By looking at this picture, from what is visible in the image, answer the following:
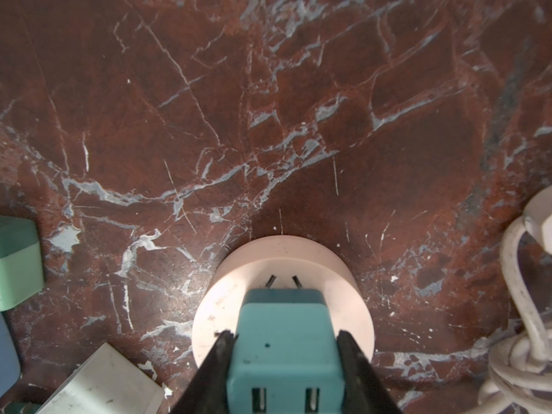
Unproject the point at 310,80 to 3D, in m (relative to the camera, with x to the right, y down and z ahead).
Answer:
(0.018, -0.062, 0.122)

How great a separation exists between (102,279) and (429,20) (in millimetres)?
234

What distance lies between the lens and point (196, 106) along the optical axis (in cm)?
12.8

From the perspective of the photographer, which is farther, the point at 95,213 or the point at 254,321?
the point at 95,213

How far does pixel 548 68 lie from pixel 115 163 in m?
0.236

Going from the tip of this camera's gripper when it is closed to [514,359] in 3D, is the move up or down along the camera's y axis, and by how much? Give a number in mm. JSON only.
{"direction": "down", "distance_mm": 31}

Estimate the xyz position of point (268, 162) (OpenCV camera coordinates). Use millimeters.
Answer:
(-4, -24, 133)

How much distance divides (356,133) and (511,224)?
0.105m

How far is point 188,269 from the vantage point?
152 mm

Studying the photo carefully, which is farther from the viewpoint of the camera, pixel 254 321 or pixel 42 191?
pixel 42 191

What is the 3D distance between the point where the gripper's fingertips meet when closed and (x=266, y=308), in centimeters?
1.3

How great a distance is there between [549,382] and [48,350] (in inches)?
12.23

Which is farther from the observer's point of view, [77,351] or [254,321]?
[77,351]

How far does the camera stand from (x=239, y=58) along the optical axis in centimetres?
12.1

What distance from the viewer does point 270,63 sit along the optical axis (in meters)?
0.121

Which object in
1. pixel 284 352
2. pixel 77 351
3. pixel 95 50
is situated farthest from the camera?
pixel 77 351

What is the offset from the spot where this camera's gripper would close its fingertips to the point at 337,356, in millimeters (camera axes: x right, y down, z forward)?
(20, -2, -13)

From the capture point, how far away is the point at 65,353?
0.172m

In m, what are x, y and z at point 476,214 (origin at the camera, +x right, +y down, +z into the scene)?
(0.120, 0.004, 0.135)

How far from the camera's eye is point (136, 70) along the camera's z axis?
0.125 m

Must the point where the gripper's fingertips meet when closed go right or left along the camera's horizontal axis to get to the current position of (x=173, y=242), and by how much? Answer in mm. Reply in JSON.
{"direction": "left", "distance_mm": 65}

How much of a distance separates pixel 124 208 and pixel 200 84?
8.2cm

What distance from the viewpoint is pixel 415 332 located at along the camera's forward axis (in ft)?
0.512

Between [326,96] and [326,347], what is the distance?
0.362ft

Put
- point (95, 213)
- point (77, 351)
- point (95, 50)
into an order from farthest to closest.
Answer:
point (77, 351) > point (95, 213) > point (95, 50)

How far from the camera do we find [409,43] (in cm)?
11.6

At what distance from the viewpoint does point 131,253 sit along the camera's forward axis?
151 millimetres
